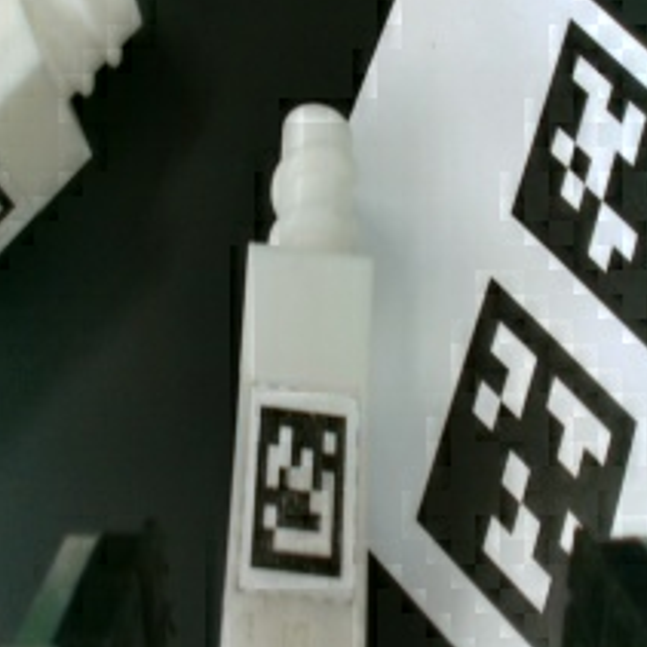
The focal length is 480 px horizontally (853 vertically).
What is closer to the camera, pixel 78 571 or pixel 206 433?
pixel 78 571

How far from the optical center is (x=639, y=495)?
0.135 meters

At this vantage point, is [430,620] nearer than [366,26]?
Yes

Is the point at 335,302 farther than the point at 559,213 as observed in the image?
No

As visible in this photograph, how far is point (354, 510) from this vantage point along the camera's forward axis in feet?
0.341

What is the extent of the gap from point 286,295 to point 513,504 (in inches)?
2.88

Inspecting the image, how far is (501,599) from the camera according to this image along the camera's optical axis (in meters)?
0.131

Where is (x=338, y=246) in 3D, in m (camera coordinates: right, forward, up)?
(0.004, 0.118, 0.011)

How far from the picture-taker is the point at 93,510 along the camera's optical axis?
134mm

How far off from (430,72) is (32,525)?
0.140 m

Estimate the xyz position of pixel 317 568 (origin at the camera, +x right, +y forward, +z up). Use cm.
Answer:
(-0.1, 10.2, -2.9)

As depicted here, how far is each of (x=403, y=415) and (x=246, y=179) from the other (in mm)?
63

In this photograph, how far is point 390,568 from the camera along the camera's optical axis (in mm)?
132

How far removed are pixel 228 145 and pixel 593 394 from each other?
11.8cm

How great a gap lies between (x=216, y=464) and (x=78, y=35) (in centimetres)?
7.8

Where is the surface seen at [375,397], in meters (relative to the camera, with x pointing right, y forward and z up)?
(0.015, 0.140, -0.012)

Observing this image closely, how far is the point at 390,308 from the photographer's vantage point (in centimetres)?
14.5

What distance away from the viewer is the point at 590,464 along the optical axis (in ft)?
0.449

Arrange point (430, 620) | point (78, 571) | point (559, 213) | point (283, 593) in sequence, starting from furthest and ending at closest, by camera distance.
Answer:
point (559, 213) → point (430, 620) → point (283, 593) → point (78, 571)

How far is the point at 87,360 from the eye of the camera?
141 mm

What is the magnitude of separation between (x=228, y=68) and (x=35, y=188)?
60 millimetres

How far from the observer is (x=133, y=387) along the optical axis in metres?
0.140

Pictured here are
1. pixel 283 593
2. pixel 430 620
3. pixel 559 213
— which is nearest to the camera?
pixel 283 593
